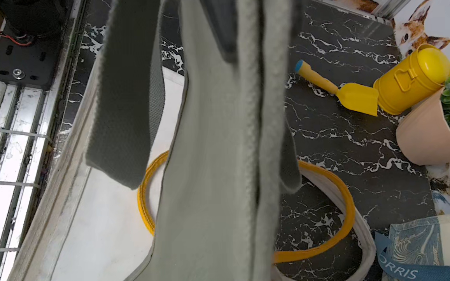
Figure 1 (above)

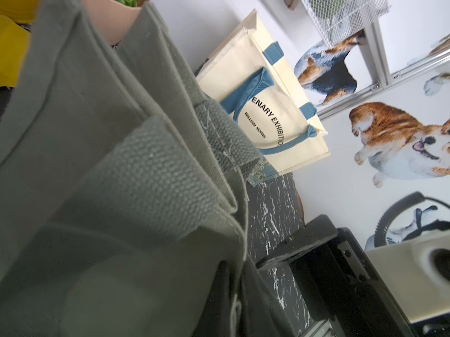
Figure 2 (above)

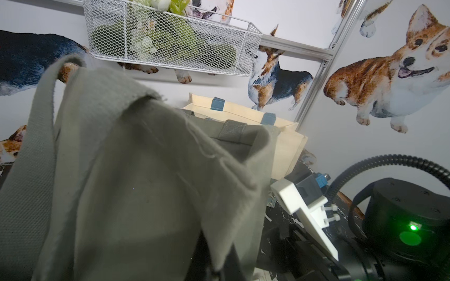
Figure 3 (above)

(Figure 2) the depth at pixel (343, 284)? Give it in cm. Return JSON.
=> {"result_cm": 15}
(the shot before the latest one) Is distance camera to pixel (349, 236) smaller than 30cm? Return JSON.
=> {"result": true}
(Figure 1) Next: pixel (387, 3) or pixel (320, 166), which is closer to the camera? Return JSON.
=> {"result": "pixel (320, 166)"}
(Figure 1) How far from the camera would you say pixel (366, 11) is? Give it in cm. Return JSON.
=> {"result_cm": 73}
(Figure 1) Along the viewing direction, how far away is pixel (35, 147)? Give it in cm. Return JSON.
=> {"result_cm": 37}
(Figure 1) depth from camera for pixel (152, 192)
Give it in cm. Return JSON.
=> {"result_cm": 36}
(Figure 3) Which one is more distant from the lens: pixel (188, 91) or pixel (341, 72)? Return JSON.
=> {"result": "pixel (341, 72)"}
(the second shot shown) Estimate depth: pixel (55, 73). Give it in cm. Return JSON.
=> {"result_cm": 9}
